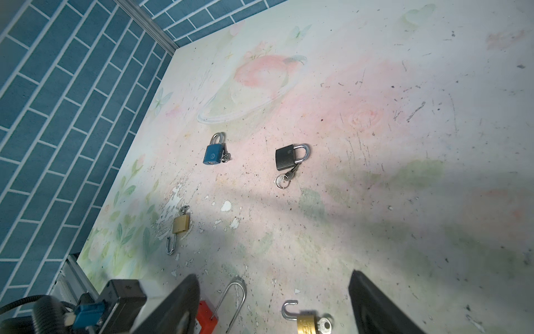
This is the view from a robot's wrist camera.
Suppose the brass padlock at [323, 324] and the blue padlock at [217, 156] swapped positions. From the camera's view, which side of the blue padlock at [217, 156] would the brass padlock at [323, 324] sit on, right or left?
left
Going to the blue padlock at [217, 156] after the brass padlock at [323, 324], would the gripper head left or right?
left
